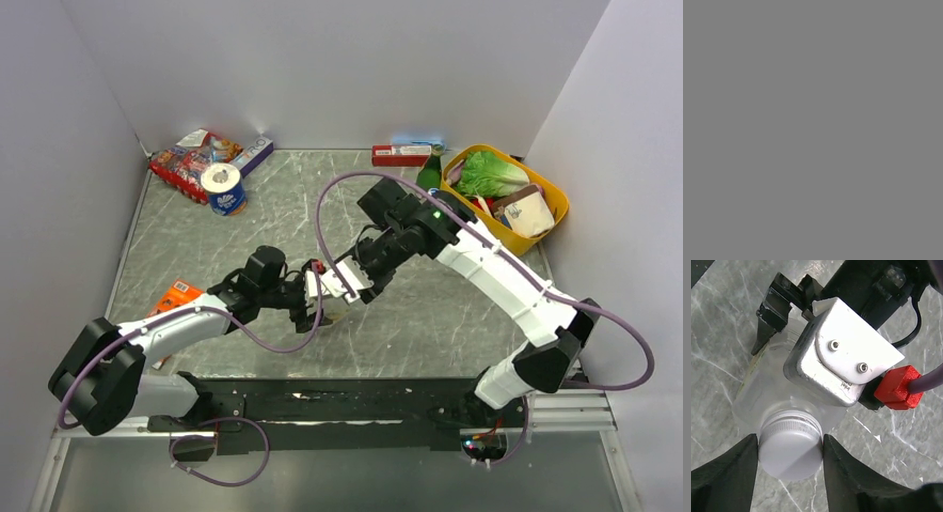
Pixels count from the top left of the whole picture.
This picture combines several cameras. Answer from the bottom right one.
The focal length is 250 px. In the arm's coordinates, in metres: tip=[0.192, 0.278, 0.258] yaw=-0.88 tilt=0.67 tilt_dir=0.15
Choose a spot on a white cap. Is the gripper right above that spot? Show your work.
White cap: at (790, 452)
Where the gripper would land: (789, 440)
Error right in the image ~ -0.002 m
Error up in the image ~ -0.004 m
Image right, in the arm's axes = (cos(yaw), sin(yaw)) = (cos(-0.88), sin(-0.88)) = (0.637, -0.771)
Image up, in the arm's axes = (-sin(yaw), cos(yaw)) = (0.771, 0.637)
Move = error right * image right + error up * image up = -0.002 * (0.637, -0.771) + (-0.004) * (0.771, 0.637) = (-0.004, -0.001) m
Target = tip + move = (0.192, 0.278) + (-0.004, -0.001) = (0.188, 0.277) m
Distance to move = sqrt((-0.004)**2 + (-0.001)**2) = 0.004 m
Lined up (within 0.02 m)? 0.004 < 0.02, so yes
